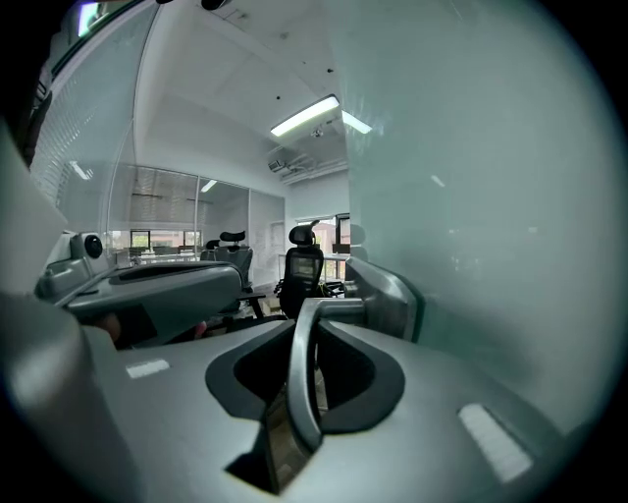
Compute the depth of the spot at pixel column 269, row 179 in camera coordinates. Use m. 3.84
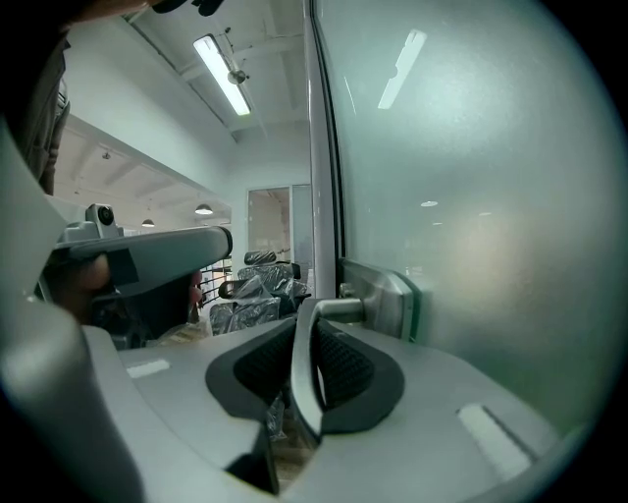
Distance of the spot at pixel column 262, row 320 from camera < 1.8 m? Yes
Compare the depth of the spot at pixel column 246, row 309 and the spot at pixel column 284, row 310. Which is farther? spot at pixel column 284, row 310
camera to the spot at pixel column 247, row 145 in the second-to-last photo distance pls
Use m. 3.13
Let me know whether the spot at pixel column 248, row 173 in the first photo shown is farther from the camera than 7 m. No
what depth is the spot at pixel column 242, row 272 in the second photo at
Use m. 1.56
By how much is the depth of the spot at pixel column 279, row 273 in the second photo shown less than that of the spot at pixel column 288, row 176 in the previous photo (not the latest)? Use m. 2.46
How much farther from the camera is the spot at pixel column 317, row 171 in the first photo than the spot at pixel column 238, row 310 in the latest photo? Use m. 2.53
